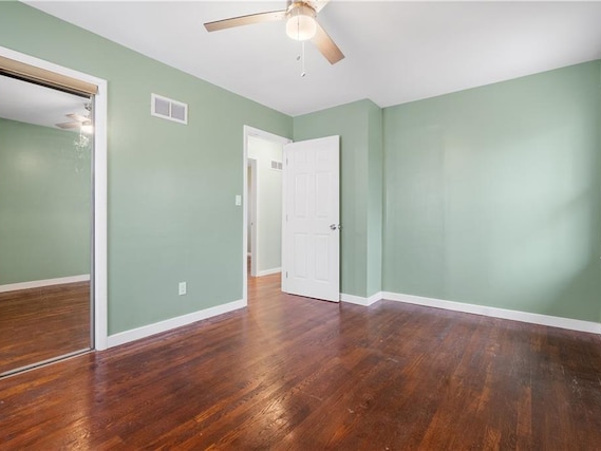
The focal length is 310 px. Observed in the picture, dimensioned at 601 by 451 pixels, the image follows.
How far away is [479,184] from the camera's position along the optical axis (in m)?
3.68

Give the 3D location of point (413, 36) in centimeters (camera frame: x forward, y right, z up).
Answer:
(260, 94, 157)

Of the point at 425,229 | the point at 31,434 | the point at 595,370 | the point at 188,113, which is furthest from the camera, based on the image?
the point at 425,229

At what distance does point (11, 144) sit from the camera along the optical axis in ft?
7.49

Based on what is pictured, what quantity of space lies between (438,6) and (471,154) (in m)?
1.95

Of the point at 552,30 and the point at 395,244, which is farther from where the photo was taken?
the point at 395,244

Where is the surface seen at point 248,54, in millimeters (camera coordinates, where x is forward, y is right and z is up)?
(2865, -483, 1589)

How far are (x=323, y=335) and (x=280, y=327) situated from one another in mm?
471

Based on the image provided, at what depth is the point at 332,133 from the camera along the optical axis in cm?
431

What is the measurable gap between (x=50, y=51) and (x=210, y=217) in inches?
75.7

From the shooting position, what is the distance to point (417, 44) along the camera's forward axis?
273 centimetres

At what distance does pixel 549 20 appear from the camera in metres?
2.43

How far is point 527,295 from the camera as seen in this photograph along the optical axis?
11.1 feet

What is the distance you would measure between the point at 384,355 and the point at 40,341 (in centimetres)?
289

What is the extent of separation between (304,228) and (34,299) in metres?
3.03

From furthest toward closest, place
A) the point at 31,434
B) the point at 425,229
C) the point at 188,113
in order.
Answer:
the point at 425,229 → the point at 188,113 → the point at 31,434

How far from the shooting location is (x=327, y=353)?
2.60 meters

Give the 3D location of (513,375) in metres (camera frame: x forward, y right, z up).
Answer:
(2.28, 1.54, -1.09)

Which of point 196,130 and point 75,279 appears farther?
point 196,130

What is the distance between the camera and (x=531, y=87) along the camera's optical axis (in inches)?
132

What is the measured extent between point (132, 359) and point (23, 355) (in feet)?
2.70

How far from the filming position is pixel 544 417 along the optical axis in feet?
5.93

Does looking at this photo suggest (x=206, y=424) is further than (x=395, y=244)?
No
